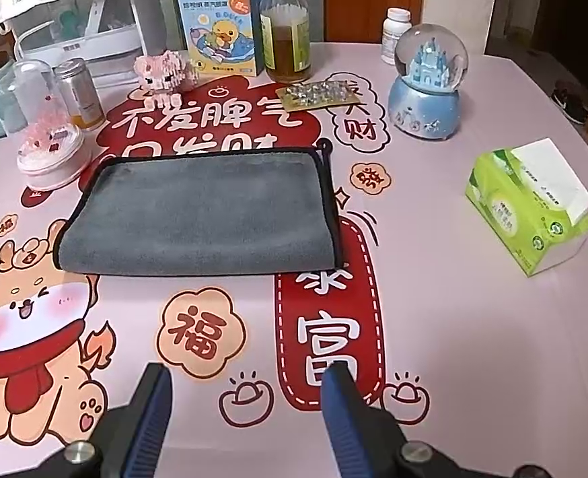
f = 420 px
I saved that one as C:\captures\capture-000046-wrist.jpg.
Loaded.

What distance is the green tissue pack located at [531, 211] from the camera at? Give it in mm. 372
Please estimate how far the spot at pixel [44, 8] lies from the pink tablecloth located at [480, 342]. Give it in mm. 801
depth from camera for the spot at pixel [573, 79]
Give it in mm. 2381
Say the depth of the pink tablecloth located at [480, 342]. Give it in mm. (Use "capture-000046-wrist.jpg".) 350
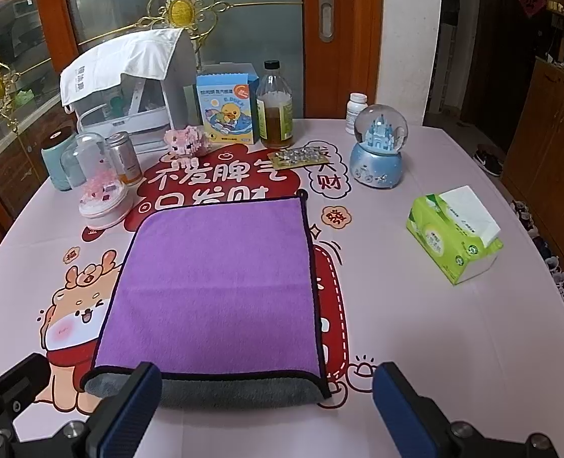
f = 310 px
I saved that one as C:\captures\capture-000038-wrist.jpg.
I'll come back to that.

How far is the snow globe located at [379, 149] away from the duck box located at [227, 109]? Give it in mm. 340
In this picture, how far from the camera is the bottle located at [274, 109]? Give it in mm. 609
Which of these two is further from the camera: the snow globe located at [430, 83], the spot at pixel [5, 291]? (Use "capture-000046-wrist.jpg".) snow globe located at [430, 83]
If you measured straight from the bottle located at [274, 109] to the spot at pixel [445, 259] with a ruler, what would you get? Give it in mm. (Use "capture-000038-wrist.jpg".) 433
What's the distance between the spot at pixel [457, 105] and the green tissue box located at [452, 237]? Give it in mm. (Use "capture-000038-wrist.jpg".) 3404
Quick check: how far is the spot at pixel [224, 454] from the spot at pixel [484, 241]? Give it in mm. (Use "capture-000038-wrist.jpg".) 435
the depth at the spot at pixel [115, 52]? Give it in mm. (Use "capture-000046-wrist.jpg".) 602
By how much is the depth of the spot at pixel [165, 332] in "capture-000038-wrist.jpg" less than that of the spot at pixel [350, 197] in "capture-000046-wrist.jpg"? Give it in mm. 115
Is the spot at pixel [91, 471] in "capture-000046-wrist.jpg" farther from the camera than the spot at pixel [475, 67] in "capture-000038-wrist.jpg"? Nope.
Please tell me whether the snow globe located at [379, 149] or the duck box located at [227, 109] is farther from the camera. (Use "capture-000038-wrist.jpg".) duck box
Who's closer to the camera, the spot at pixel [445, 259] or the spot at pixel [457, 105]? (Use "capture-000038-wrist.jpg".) spot at pixel [445, 259]
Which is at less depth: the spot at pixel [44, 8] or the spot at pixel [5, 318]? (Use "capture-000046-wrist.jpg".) spot at pixel [5, 318]
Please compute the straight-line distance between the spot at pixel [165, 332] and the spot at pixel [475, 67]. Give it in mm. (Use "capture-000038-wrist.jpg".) 3432
